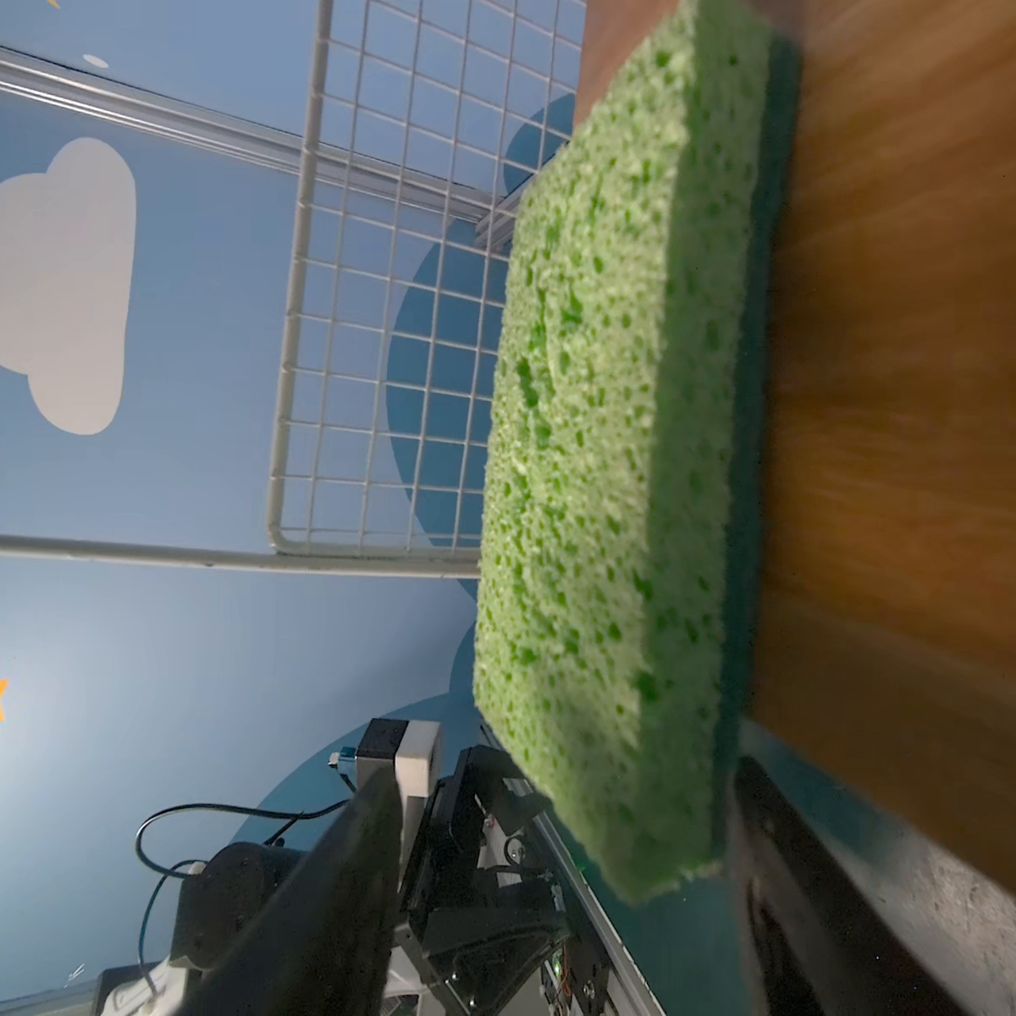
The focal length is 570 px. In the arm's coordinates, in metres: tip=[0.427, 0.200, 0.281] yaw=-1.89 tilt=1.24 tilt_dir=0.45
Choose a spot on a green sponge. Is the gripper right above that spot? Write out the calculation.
Green sponge: at (618, 541)
Where the gripper would land: (546, 789)
Gap right in the picture ≈ 0.021 m
Gap up in the picture ≈ 0.035 m
Picture right, in the arm's axes = (cos(yaw), sin(yaw)) = (cos(-1.89), sin(-1.89)) = (-0.314, -0.949)
Picture up, in the arm's axes = (-sin(yaw), cos(yaw)) = (0.949, -0.314)
Move = gap right × picture right + gap up × picture up = 0.021 × (-0.314, -0.949) + 0.035 × (0.949, -0.314) = (0.027, -0.031) m
Goal = tip + move = (0.427, 0.200) + (0.027, -0.031) = (0.454, 0.169) m
Length of the move = √(0.027² + (-0.031)²) = 0.041 m
Lined up (within 0.02 m)? 0.041 ≥ 0.02, so no
